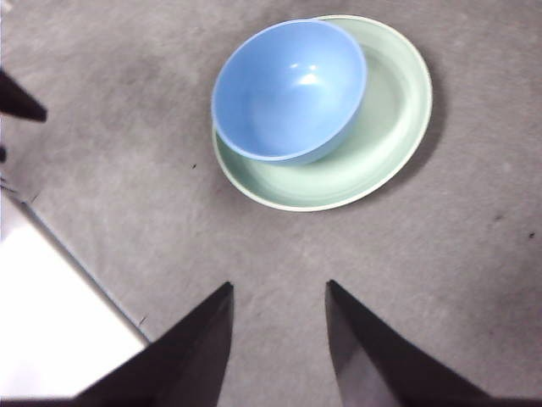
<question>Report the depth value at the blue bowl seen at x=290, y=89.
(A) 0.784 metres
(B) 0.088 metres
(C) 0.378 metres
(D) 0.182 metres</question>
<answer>C</answer>
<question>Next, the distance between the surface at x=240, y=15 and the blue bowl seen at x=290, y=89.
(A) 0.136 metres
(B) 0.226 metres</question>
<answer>A</answer>
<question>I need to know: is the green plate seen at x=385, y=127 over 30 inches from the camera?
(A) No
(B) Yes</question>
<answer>A</answer>
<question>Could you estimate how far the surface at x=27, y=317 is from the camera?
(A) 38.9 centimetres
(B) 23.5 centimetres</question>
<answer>A</answer>
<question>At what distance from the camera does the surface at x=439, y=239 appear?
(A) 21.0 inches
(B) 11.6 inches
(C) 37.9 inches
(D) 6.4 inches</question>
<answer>B</answer>
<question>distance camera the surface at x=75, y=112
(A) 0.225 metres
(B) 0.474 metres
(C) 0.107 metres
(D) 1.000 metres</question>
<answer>B</answer>
